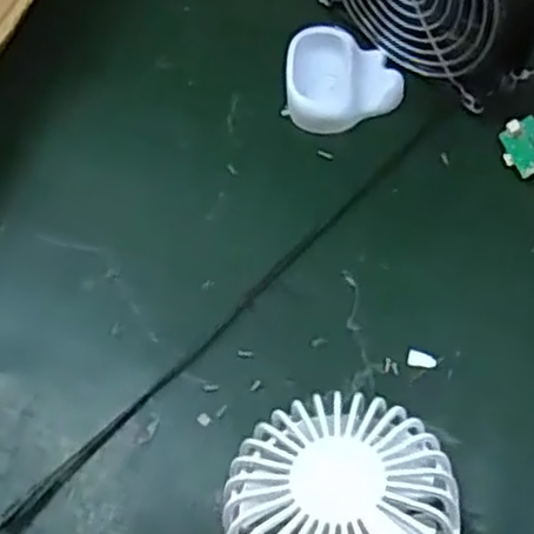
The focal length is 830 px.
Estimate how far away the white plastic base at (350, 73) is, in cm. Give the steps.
Edge pixels: (284, 79), (404, 79)
Actual size ≈ 6.4 cm
Apparent size = 404 - 284 = 120 px
Depth = focal length × actual size / apparent size = 830 × 6.4 / 120 = 44.3 cm
